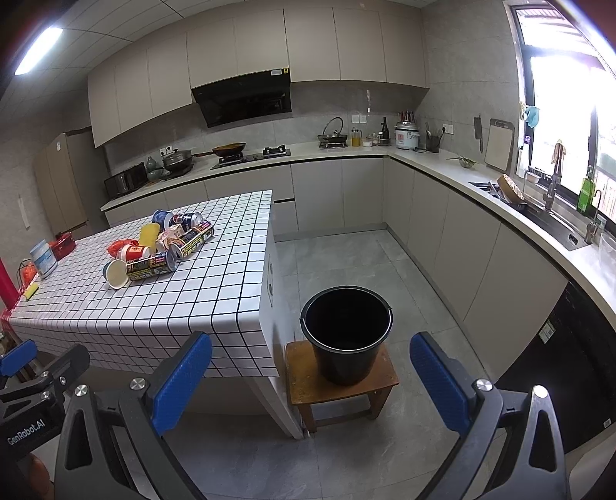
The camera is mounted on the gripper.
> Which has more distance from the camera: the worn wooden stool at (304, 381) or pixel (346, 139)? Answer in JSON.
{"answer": "pixel (346, 139)"}
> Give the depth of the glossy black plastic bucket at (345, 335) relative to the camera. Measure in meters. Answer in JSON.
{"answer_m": 0.78}
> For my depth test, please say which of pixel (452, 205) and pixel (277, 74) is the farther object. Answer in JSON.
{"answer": "pixel (277, 74)"}
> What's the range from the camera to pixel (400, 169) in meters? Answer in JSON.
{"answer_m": 1.69}
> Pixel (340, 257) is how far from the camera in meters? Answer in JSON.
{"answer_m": 2.01}
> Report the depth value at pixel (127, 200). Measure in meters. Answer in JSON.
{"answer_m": 1.79}
